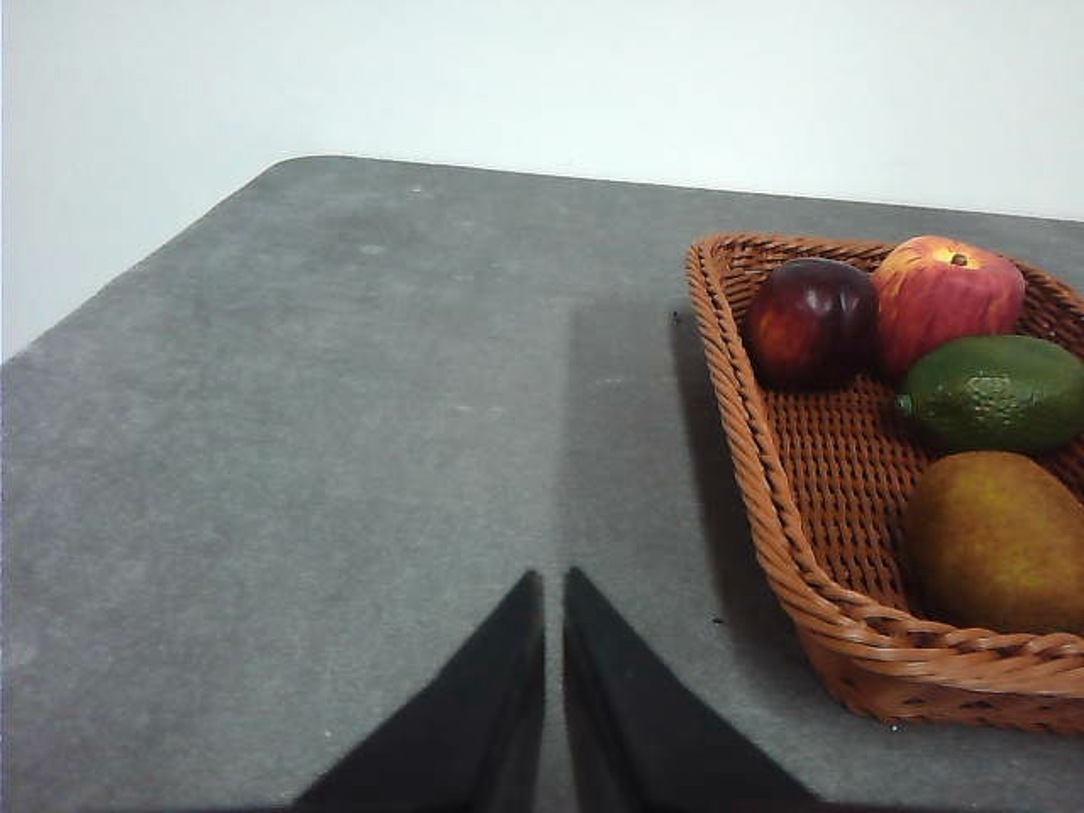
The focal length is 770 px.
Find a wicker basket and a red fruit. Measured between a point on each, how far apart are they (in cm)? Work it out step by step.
Wicker basket: pixel (830, 466), depth ≈ 33.0 cm
Red fruit: pixel (945, 288), depth ≈ 35.3 cm
Gap in the image plane ≈ 10.0 cm
Depth gap = 35.3 - 33.0 = 2.3 cm
Distance = √(gap in the image plane² + depth gap²) = √(10.0² + 2.3²) = 10.3 cm
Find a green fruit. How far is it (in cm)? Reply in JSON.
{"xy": [1006, 393], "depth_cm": 31.4}
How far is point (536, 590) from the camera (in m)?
0.114
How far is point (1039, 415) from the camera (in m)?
0.315
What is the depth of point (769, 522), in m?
0.221
